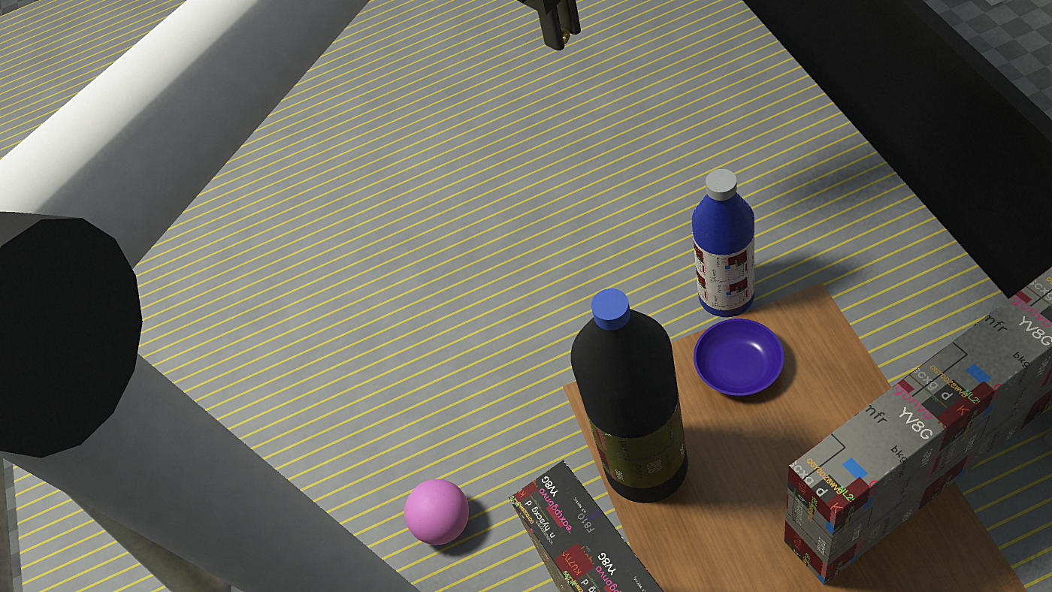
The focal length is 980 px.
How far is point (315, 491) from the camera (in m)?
1.097
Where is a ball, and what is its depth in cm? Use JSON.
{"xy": [436, 511], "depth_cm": 98.7}
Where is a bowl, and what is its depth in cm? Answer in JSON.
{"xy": [739, 357], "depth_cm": 108.3}
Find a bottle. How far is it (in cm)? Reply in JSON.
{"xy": [631, 399], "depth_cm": 82.8}
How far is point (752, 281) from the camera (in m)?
1.089
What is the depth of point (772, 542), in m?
0.968
